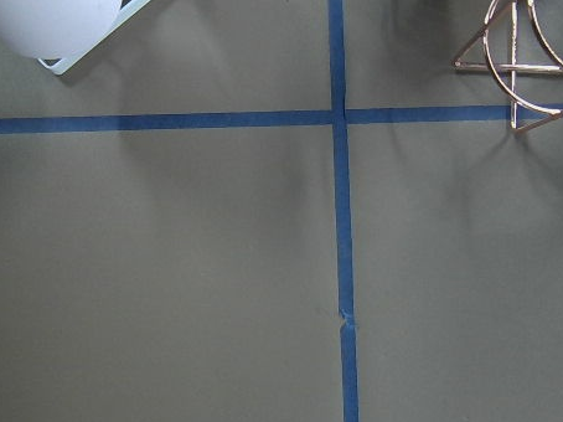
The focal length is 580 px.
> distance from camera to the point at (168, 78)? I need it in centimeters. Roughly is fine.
38 centimeters
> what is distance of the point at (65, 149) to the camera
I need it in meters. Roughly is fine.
0.38 meters
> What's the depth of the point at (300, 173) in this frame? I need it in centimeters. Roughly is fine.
38 centimeters
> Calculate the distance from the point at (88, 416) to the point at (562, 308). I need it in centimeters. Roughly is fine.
32 centimeters
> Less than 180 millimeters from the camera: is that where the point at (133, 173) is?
nope
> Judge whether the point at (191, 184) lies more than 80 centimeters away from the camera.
nope
